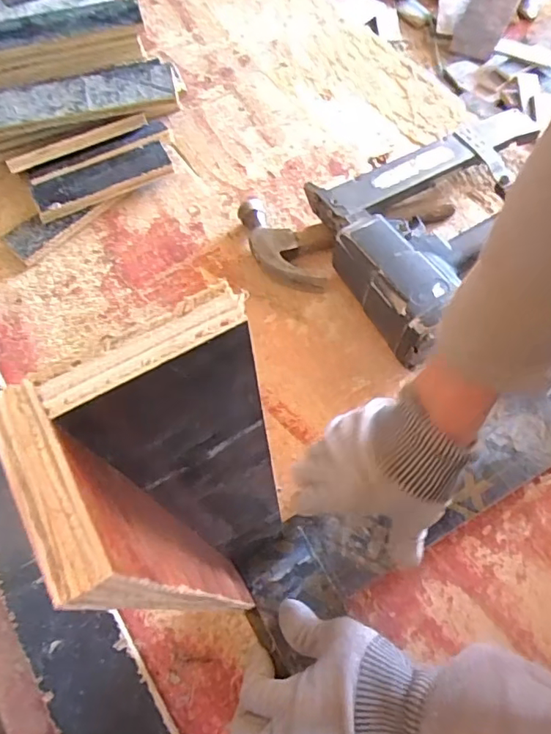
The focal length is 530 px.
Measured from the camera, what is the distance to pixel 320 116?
2.326 ft

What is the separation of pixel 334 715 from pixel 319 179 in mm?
557

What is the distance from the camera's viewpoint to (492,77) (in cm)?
165.2

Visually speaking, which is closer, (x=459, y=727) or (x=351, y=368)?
(x=459, y=727)

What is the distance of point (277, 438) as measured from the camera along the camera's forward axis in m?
0.517

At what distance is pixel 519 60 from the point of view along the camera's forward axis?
5.439 ft

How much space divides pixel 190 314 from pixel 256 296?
46.7cm

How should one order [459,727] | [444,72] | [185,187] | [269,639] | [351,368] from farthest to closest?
1. [444,72]
2. [185,187]
3. [351,368]
4. [269,639]
5. [459,727]

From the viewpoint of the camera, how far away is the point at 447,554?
46.2 cm

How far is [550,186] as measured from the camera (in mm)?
281

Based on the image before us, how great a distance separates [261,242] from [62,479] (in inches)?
19.50

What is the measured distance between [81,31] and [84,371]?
694mm

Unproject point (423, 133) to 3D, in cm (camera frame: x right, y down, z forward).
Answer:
(19.4, -30.6, 69.1)

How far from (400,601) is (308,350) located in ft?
0.821

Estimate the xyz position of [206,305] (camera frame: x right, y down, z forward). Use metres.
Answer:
(-0.016, -0.014, 0.123)

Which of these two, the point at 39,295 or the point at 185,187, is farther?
the point at 185,187

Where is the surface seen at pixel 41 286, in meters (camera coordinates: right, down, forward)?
(-0.262, -0.091, 0.589)

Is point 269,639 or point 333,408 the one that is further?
point 333,408

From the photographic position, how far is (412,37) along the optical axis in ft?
5.887

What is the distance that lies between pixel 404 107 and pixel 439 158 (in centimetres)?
16.0

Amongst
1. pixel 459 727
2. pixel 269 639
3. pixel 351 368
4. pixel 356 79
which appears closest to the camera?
pixel 459 727

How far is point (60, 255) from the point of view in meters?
0.606

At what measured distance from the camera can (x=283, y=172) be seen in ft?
2.171
